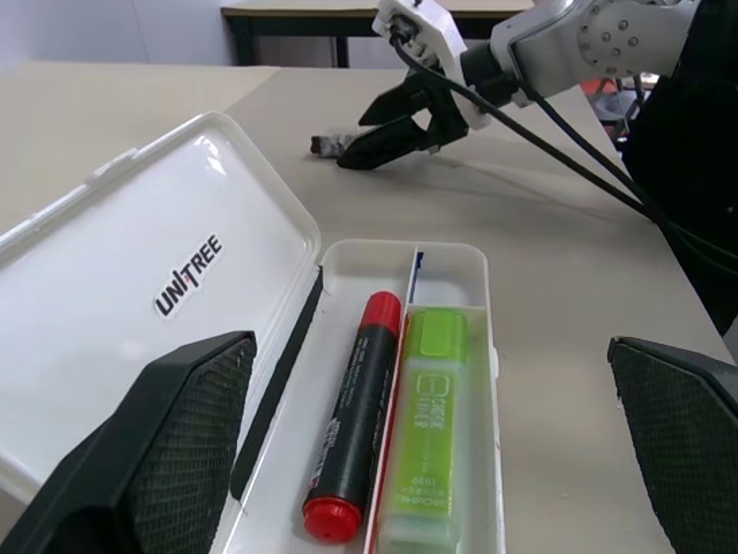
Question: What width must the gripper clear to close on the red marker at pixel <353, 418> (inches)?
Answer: 0.7 in

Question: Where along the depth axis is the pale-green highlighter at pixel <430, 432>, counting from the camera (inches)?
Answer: 6.7 in

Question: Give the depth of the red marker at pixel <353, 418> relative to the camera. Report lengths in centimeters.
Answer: 17.2 cm

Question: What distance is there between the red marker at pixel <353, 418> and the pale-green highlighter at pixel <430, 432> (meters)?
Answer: 0.025 m

